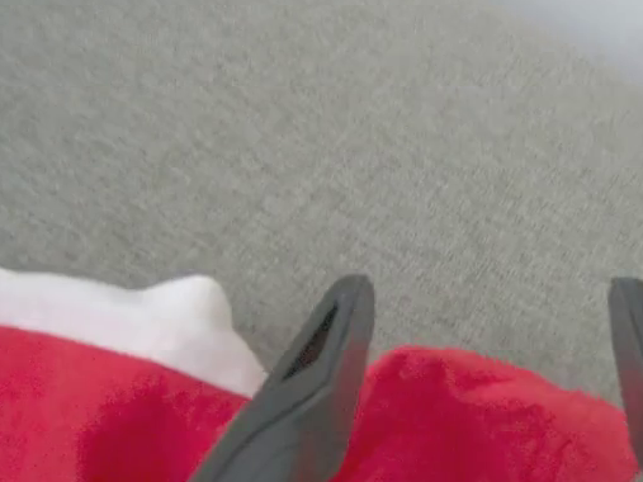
Q1. What's the depth to the spot at pixel 174,155 (mm)? Answer in JSON.
A1. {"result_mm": 212}

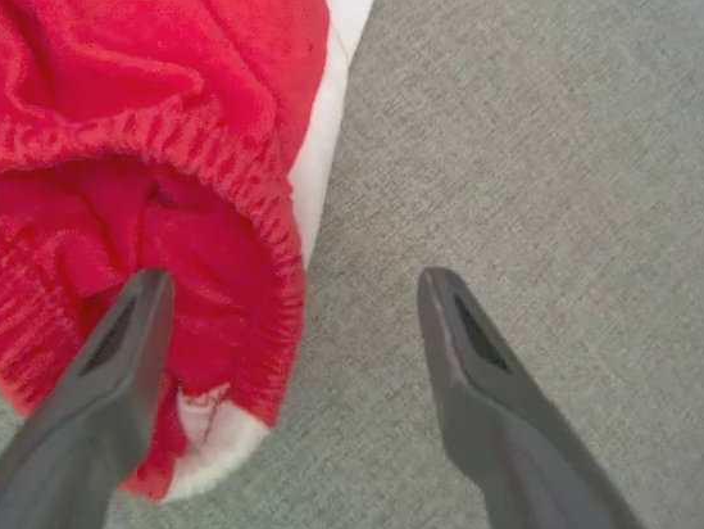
Q2. What's the depth to the spot at pixel 576,378 (mm)? Answer in JSON.
A2. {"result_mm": 161}

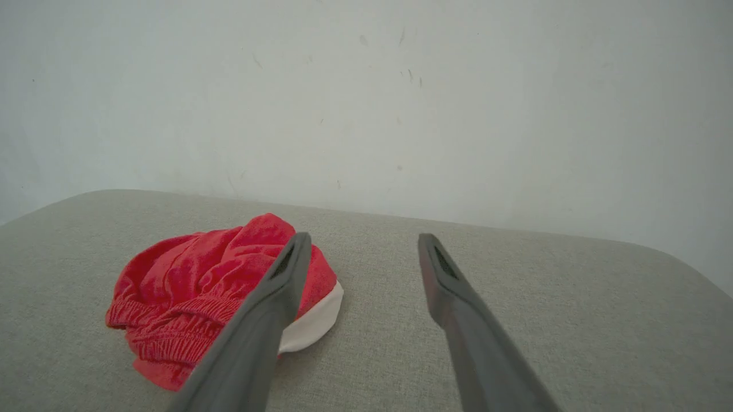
Q3. What's the depth to the spot at pixel 303,393 (mm)? Answer in JSON.
A3. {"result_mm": 196}

